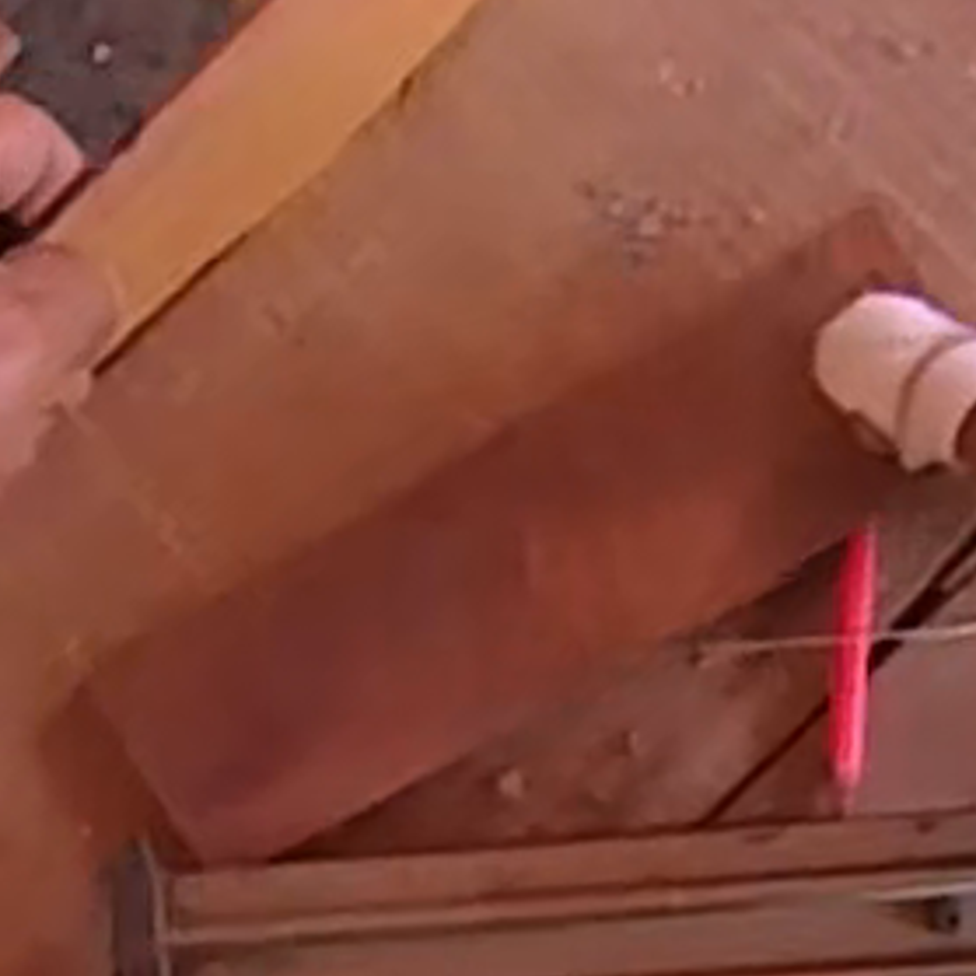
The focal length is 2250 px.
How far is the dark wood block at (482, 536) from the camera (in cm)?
55.2
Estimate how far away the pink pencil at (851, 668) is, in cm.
55.0
